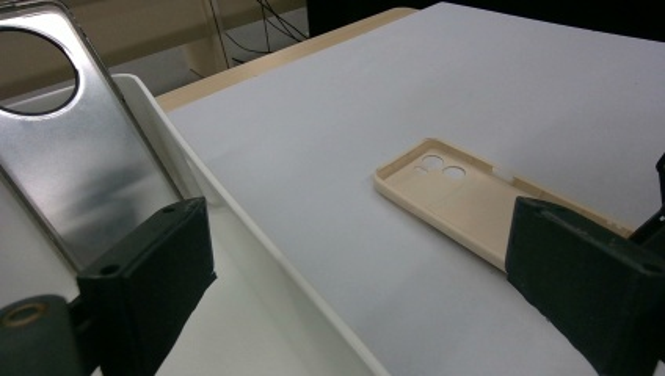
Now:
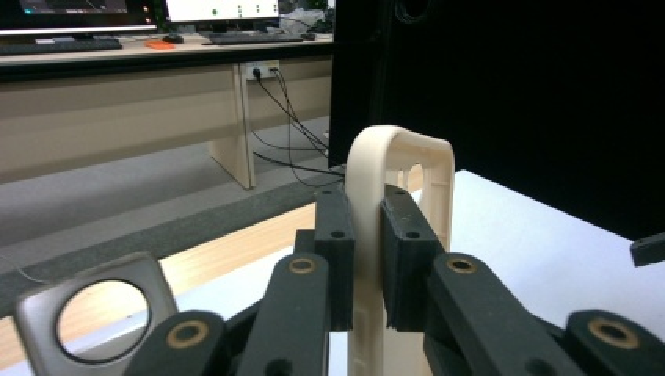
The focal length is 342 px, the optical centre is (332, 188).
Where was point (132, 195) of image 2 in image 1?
hidden
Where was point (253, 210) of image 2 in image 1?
hidden
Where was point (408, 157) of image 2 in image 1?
out of view
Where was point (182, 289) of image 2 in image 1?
hidden
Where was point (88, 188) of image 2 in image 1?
hidden
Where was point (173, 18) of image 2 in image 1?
out of view
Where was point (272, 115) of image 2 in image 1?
[244, 8]
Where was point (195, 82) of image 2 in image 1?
out of view
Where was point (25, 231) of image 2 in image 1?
hidden
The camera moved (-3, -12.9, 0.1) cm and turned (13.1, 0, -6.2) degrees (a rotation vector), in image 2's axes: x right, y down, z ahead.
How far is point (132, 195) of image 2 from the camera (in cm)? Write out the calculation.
Same point in image 1: hidden, so can't triangulate
Depth by eye ≈ 179.9 cm
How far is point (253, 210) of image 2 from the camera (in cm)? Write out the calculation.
Same point in image 1: hidden, so can't triangulate
Depth by eye ≈ 169.9 cm
